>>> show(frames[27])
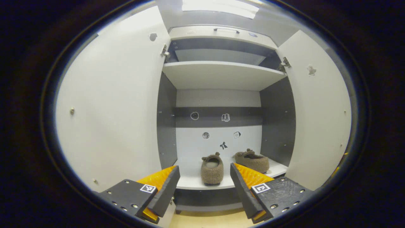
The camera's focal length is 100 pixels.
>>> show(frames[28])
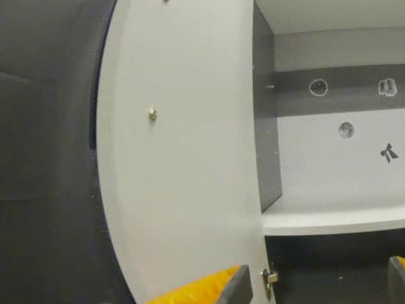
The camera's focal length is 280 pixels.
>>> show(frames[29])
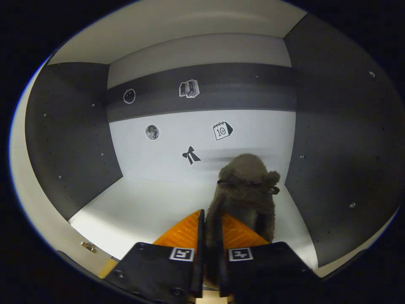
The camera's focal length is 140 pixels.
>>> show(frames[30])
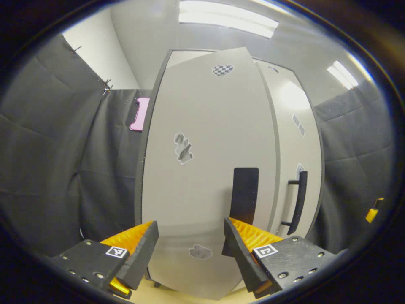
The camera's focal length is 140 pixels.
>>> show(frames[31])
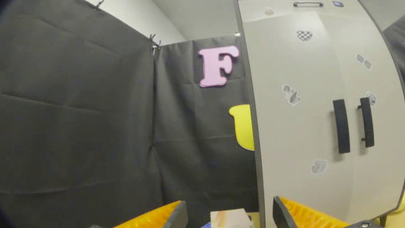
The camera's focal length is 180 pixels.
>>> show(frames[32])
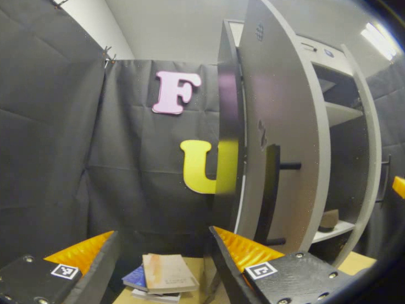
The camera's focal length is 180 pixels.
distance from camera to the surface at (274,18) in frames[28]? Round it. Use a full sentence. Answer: Measured from the camera, the surface at (274,18) in frames[28] is 57 centimetres away.
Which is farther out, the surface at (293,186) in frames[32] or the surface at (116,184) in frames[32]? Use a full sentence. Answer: For the surface at (293,186) in frames[32] versus the surface at (116,184) in frames[32], the deeper object is the surface at (116,184) in frames[32].
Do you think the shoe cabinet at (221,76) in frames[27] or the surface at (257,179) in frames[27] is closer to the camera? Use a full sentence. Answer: For the shoe cabinet at (221,76) in frames[27] versus the surface at (257,179) in frames[27], closer to the camera is the surface at (257,179) in frames[27].
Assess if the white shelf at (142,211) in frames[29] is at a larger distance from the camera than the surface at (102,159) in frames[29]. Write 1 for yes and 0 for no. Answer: 0
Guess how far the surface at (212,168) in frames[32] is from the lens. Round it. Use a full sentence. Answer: The distance between the lens and the surface at (212,168) in frames[32] is 108 centimetres.
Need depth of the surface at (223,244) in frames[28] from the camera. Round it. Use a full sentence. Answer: The surface at (223,244) in frames[28] is at a depth of 28 centimetres.
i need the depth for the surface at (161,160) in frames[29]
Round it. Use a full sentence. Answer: Measured from the camera, the surface at (161,160) in frames[29] is 35 centimetres away.
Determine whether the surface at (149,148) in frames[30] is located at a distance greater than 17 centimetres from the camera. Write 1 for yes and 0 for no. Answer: 1
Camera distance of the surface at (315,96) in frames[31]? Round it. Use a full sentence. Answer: The camera is separated from the surface at (315,96) in frames[31] by 45 centimetres.
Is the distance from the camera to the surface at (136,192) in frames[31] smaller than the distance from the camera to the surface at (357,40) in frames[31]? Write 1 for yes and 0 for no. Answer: 0
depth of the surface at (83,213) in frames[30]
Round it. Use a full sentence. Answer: Along the camera's viewing axis, the surface at (83,213) in frames[30] is 61 centimetres out.
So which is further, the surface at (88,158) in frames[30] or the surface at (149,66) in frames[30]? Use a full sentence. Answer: Checking the surface at (88,158) in frames[30] against the surface at (149,66) in frames[30], the farther from the camera turns out to be the surface at (149,66) in frames[30].
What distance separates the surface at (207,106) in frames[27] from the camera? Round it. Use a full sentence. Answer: From the lens, the surface at (207,106) in frames[27] is about 55 centimetres away.
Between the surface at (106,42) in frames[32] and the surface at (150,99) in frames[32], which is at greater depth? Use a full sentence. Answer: Comparing the surface at (106,42) in frames[32] with the surface at (150,99) in frames[32], the object at greater depth is the surface at (106,42) in frames[32].
